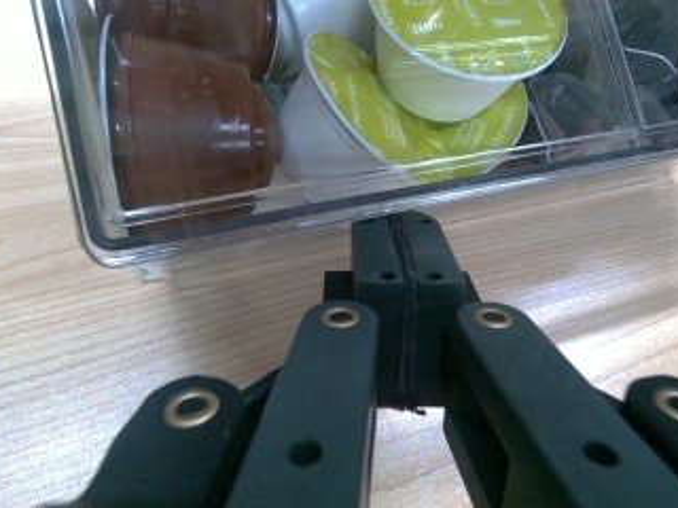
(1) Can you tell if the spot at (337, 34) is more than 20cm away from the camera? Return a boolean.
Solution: false
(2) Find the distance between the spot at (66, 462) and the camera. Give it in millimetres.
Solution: It's 133mm away.
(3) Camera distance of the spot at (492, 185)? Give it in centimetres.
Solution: I'd estimate 10.4cm.
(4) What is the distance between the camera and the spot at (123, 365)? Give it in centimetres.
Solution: The spot at (123, 365) sits about 14.9cm away.
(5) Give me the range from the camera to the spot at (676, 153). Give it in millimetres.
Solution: Depth: 120mm.
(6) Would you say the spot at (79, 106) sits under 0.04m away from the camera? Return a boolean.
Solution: false
